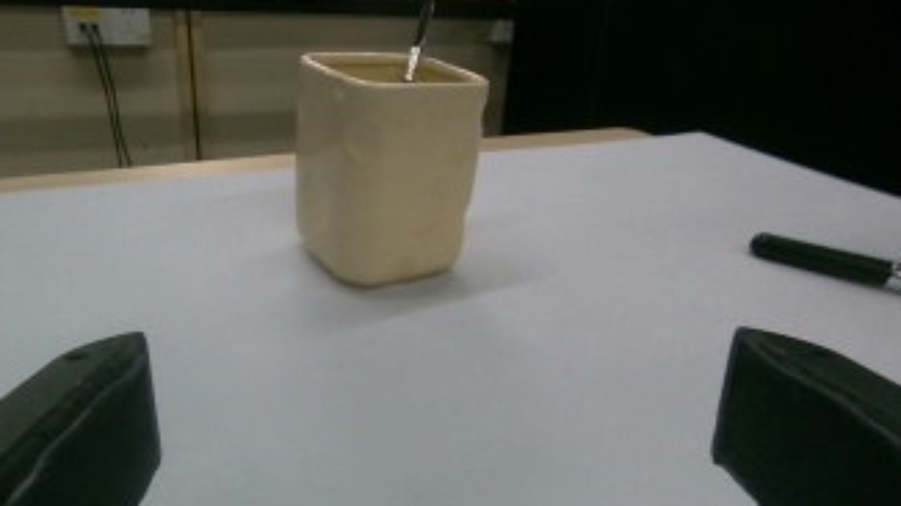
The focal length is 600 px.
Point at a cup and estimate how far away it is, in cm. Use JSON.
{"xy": [385, 172], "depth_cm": 28.9}
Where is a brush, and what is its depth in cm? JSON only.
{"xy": [852, 264], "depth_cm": 38.4}
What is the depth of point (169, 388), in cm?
24.9
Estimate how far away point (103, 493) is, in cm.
7.6
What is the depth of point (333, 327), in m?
0.297
